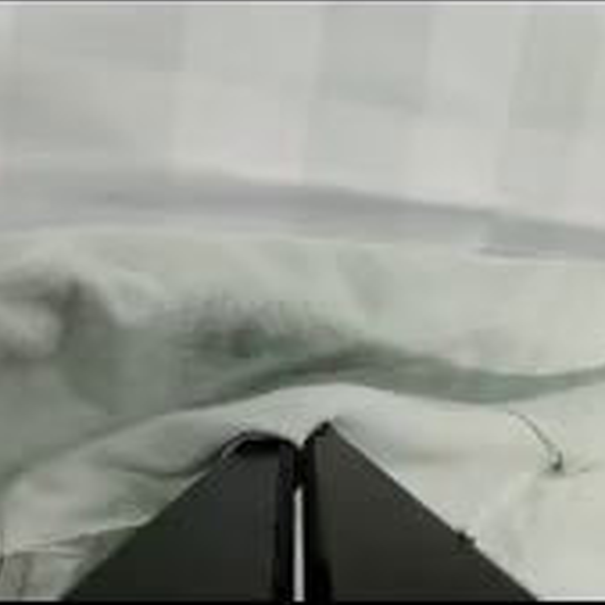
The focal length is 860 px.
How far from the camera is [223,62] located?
0.670 ft

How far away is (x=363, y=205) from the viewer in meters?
0.241

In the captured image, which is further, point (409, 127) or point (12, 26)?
point (409, 127)

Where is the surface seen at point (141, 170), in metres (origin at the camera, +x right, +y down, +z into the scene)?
(-0.037, -0.031, 0.200)

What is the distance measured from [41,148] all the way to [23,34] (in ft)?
0.077

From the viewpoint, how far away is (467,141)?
255mm

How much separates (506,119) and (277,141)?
0.280ft

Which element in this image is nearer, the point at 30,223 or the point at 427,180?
the point at 30,223

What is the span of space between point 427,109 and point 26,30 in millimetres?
112

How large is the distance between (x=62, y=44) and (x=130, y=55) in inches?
0.61

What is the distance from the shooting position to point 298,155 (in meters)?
0.224

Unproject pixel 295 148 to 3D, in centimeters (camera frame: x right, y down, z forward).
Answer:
(-0.2, -4.0, 22.3)

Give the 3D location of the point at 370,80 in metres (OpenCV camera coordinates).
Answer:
(0.018, -0.059, 0.228)

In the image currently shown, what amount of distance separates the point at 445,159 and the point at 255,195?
0.064 metres

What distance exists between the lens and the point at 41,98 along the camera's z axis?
182mm

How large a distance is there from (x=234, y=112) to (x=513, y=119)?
0.102 m

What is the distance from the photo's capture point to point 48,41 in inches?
7.07

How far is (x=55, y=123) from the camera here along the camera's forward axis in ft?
0.607

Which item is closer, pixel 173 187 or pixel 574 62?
pixel 173 187

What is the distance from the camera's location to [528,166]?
0.278 meters

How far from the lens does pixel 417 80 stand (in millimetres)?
236
